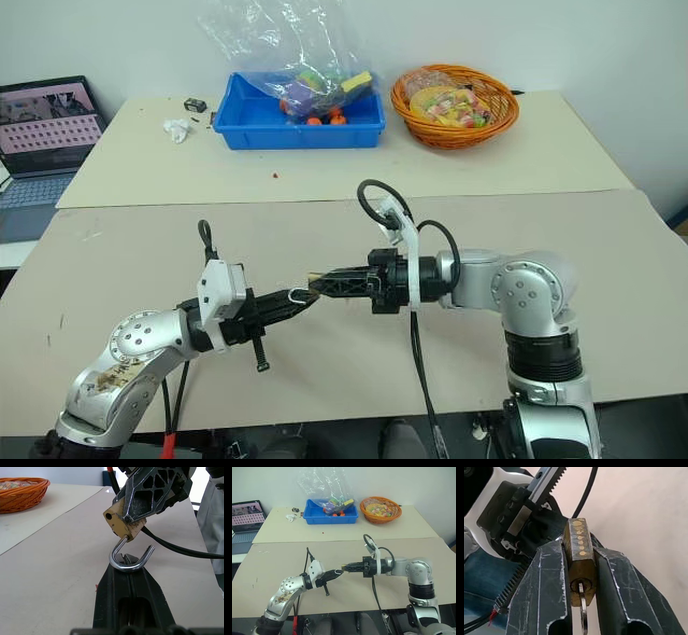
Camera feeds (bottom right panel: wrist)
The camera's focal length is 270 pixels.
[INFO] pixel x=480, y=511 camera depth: 0.171 m
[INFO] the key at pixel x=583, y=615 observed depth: 0.092 m
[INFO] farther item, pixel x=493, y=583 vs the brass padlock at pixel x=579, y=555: pixel x=493, y=583
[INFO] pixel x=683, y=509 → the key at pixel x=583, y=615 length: 0.179 m
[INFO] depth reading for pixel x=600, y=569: 0.085 m
